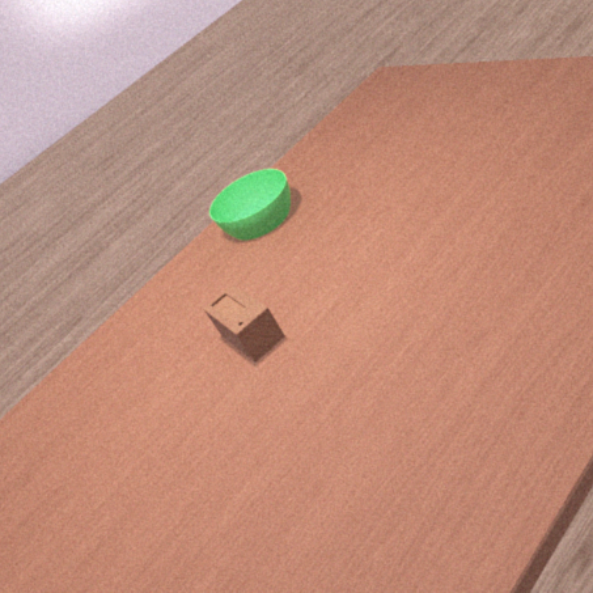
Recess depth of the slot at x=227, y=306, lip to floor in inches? approximately 0.2 inches
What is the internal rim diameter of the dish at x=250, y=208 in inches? approximately 5.4 inches
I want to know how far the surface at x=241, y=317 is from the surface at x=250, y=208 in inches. approximately 13.9 inches
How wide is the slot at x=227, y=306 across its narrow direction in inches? approximately 1.0 inches
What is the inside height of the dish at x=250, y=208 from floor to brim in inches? approximately 1.8 inches
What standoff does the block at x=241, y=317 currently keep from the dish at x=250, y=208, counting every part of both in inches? approximately 6.5 inches
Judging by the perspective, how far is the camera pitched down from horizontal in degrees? approximately 36°
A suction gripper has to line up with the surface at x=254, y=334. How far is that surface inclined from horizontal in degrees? approximately 90°
